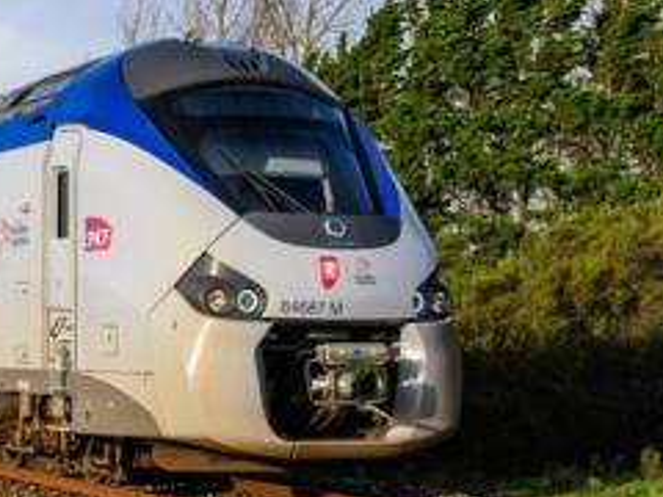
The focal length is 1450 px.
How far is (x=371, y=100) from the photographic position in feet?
134

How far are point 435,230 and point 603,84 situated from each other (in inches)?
211

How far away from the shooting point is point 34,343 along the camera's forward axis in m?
12.1

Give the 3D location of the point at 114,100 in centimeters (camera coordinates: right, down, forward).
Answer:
(-174, -120, 1166)

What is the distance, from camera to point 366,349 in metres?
11.2

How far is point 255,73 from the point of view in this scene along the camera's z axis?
1203 centimetres

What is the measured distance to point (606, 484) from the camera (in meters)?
14.9

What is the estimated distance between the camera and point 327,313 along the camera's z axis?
11.0 meters

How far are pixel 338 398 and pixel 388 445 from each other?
2.11ft

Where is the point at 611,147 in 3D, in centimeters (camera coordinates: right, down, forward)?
(669, -243, 3717)

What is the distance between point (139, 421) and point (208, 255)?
146cm

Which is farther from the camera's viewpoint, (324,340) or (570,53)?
(570,53)

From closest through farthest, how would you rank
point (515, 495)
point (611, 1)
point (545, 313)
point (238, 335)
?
point (238, 335) → point (515, 495) → point (545, 313) → point (611, 1)

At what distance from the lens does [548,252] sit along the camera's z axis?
2961 cm

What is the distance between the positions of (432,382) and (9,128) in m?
4.44

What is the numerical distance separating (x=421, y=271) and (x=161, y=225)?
2121 millimetres

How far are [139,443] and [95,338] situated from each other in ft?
5.23

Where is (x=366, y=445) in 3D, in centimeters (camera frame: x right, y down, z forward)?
(26, 151, 1125)

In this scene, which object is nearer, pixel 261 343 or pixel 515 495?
pixel 261 343

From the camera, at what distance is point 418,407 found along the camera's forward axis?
1147cm

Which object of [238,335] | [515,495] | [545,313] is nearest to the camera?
[238,335]

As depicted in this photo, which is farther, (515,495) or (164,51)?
(515,495)

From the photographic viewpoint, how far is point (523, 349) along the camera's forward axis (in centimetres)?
1857
